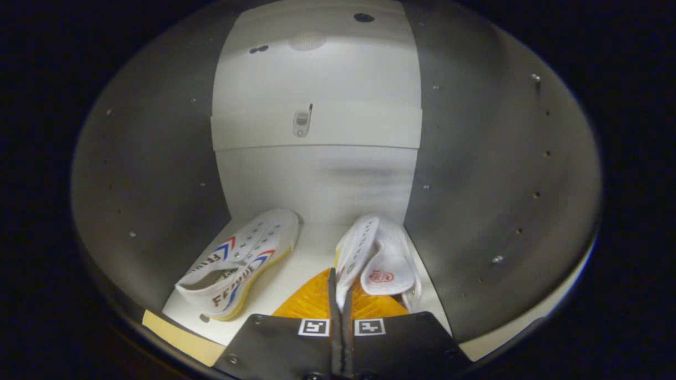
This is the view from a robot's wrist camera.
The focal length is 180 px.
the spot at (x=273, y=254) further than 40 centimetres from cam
no

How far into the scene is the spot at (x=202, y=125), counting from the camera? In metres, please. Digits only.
0.226

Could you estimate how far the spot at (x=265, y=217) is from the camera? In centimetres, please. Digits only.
28.9

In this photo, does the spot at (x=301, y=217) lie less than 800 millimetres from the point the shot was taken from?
yes

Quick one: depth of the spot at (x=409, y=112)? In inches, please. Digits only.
9.6

